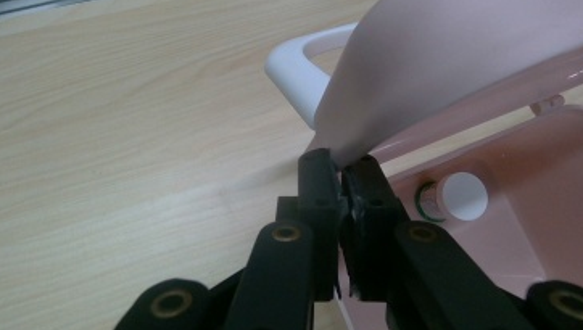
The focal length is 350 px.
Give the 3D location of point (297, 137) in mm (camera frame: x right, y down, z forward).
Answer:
(6, -27, 343)

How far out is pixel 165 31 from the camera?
356 millimetres

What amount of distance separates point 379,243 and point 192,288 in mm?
42

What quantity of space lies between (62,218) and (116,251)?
57 millimetres

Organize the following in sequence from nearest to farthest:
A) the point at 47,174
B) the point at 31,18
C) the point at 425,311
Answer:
the point at 425,311 → the point at 47,174 → the point at 31,18

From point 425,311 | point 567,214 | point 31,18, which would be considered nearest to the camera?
point 425,311

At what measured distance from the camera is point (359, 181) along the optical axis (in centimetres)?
9.1

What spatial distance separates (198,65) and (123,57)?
0.243 ft

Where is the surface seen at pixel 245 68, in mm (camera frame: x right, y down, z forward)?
(-46, -98, 354)

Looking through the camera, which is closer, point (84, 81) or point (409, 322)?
point (409, 322)

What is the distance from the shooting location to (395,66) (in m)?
0.077

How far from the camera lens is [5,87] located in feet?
1.088

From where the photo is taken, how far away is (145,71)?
346mm

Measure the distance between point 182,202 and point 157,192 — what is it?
0.025 meters

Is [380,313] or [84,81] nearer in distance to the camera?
[380,313]

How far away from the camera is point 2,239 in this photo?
0.304 m

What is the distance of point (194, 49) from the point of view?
35.5cm

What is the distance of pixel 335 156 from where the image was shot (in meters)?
0.109

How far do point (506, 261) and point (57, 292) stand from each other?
0.405 metres

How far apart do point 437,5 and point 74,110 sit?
0.353m

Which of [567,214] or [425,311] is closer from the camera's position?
[425,311]

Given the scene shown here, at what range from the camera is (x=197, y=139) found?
0.336 metres

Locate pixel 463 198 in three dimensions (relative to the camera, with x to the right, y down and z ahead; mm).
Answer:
(140, 27, 281)
